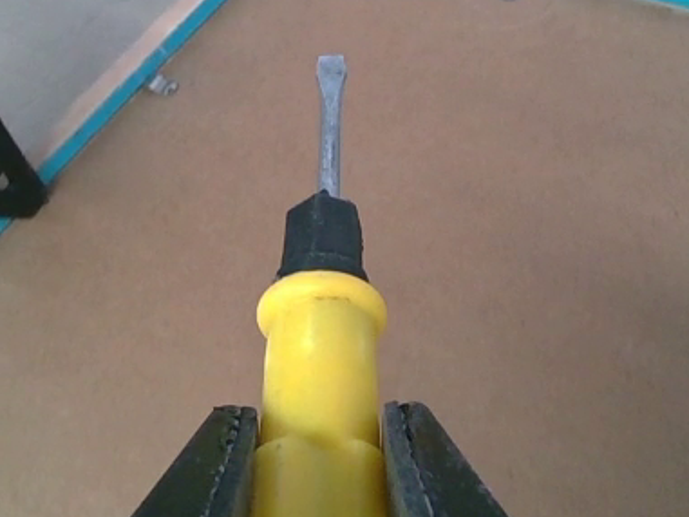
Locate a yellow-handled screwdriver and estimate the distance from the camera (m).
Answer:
(319,313), 0.097 m

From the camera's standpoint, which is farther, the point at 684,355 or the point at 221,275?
the point at 221,275

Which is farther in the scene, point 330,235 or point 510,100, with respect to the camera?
point 510,100

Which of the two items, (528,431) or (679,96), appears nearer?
(528,431)

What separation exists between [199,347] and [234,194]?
5.9 cm

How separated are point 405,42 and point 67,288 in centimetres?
15.9

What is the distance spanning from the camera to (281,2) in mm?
308

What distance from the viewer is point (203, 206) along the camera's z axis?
0.256 meters

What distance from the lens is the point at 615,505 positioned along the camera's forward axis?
18.7 cm

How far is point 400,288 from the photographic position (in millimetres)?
224

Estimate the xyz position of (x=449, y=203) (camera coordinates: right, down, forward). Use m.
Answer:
(0.034, -0.018, 0.235)

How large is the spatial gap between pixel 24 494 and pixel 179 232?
97 mm

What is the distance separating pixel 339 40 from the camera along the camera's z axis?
0.939ft

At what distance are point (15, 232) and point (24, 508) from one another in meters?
0.108

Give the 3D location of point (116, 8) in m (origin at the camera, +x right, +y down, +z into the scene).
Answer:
(-0.116, -0.127, 0.345)

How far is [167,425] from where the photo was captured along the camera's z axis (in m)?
0.217

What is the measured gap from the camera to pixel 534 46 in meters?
0.260

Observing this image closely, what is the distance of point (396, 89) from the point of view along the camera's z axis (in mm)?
266
